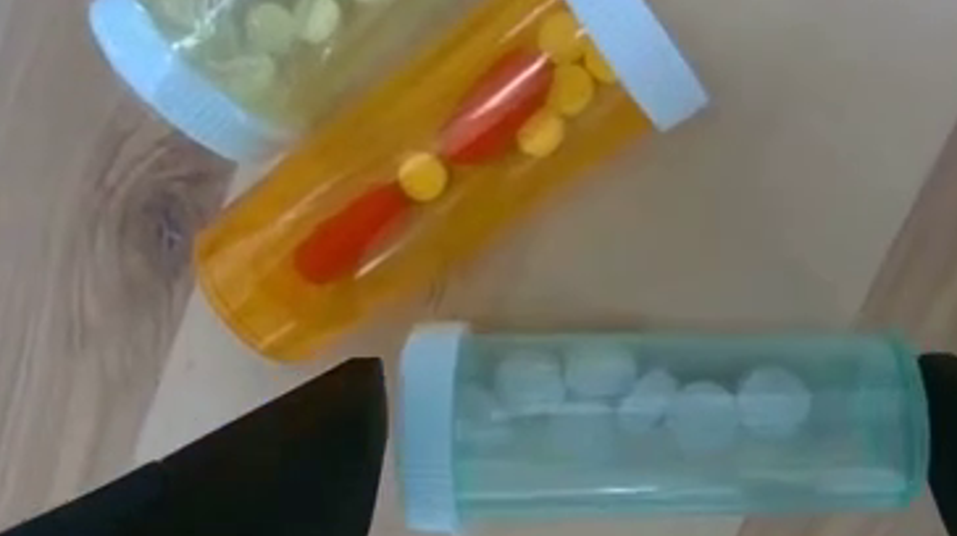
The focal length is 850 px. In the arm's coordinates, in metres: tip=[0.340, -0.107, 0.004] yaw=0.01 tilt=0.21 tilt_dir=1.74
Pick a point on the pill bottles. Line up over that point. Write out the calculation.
Pill bottles: at (650, 432)
Spot straight below the gripper: (658, 396)
Offset right in the image ~ -0.001 m
Offset up in the image ~ -0.003 m
Image right, in the arm's axes = (cos(yaw), sin(yaw)) = (cos(0.01), sin(0.01)) = (1.000, 0.010)
Image up, in the arm's axes = (-sin(yaw), cos(yaw)) = (-0.010, 1.000)
Move = offset right * image right + offset up * image up = -0.001 * (1.000, 0.010) + (-0.003) * (-0.010, 1.000) = (-0.001, -0.003) m
Goal = tip + move = (0.340, -0.107) + (-0.001, -0.003) = (0.339, -0.110) m
Length of the move = sqrt((-0.001)**2 + (-0.003)**2) = 0.003 m
Already lined up (within 0.02 m)? 0.003 < 0.02, so yes
